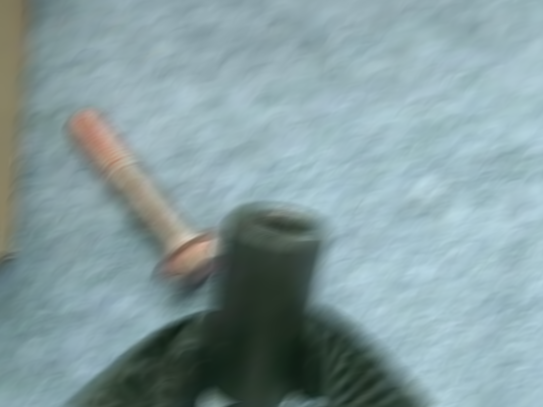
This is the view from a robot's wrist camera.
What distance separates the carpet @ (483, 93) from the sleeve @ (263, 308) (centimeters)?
13.6

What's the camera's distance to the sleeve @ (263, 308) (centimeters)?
10.9

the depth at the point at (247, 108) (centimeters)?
21.3

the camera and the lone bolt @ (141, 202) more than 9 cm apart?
yep

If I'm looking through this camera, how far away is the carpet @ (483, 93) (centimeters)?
20.6

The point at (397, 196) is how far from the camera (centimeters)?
19.8

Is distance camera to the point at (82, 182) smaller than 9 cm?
nope

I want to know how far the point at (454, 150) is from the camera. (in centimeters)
20.1

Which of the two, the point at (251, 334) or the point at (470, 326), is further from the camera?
point at (470, 326)

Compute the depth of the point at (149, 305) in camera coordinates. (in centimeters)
19.5

